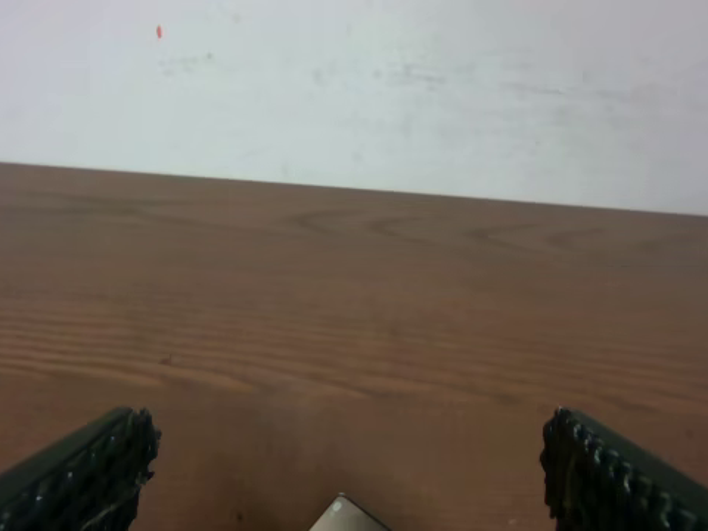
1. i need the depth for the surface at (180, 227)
About 0.493 m.
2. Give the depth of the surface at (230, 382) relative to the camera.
About 0.320 m.
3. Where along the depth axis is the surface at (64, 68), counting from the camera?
About 0.538 m.
